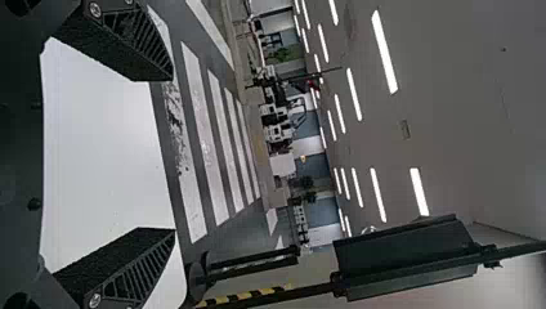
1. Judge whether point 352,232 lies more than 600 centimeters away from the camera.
Yes
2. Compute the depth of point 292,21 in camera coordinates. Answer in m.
Around 14.01 meters
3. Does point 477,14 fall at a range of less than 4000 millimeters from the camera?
Yes
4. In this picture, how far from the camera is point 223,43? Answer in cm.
Around 611 centimeters
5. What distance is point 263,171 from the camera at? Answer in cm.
Around 721 centimeters
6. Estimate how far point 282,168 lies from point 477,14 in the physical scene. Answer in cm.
Around 727 centimeters
